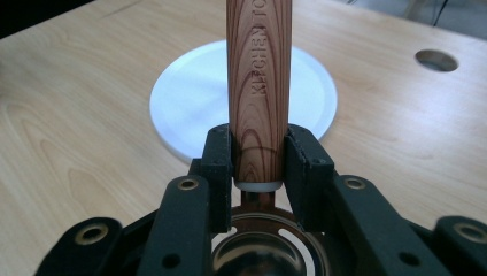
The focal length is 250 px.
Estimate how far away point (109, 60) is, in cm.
34.8
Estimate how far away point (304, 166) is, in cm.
7.8
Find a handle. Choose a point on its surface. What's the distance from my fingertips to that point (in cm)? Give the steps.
Where the fingertips would meet: pixel (262, 152), depth ≈ 11.2 cm
Handle: pixel (259, 74), depth ≈ 9.2 cm
Forward = object depth - fingertip depth = 9.2 - 11.2 = -2.0 cm
Right of the fingertips ≈ -0.3 cm
Down from the fingertips ≈ -3.0 cm
Total distance = sqrt(forward^2 + right^2 + down^2) = sqrt((-2.0)^2 + (-0.3)^2 + (-3.0)^2) = 3.6 cm
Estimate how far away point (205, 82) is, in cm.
29.6
